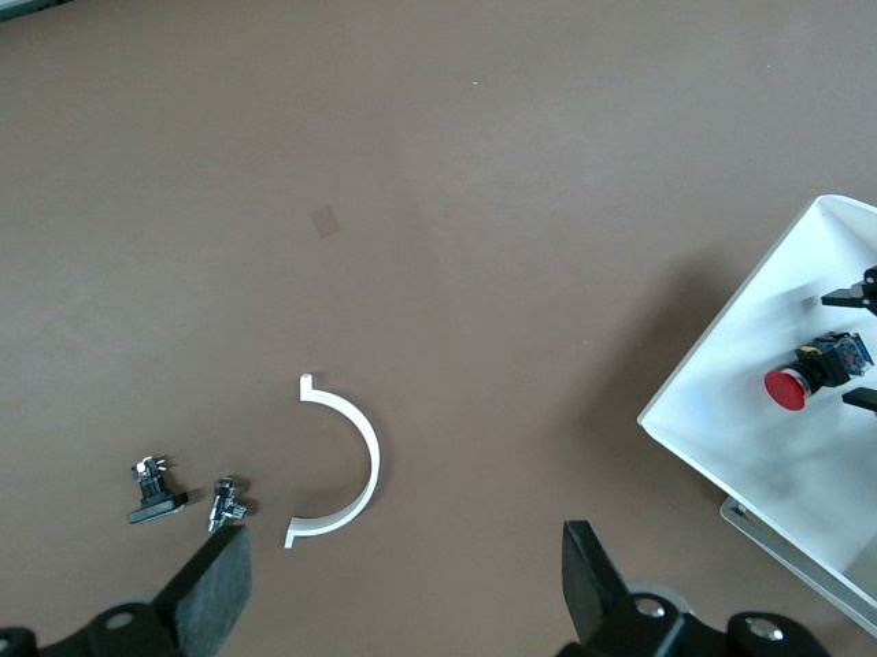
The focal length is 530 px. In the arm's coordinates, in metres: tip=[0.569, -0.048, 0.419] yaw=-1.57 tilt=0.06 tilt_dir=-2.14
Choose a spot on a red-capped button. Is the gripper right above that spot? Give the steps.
Red-capped button: pixel (787, 390)
Where the gripper would land: (414, 344)
Gap right in the picture ≈ 0.315 m
Gap up in the picture ≈ -0.026 m
Picture right, in the arm's axes = (cos(yaw), sin(yaw)) = (cos(-1.57), sin(-1.57)) = (0.001, -1.000)
Picture up, in the arm's axes = (-sin(yaw), cos(yaw)) = (1.000, 0.001)
Move = gap right × picture right + gap up × picture up = 0.315 × (0.001, -1.000) + (-0.026) × (1.000, 0.001) = (-0.026, -0.315) m
New position = tip + move = (0.569, -0.048) + (-0.026, -0.315) = (0.543, -0.363) m
Distance to move = √((-0.026)² + (-0.315)²) = 0.316 m
Lined up (within 0.02 m)? 0.316 ≥ 0.02, so no
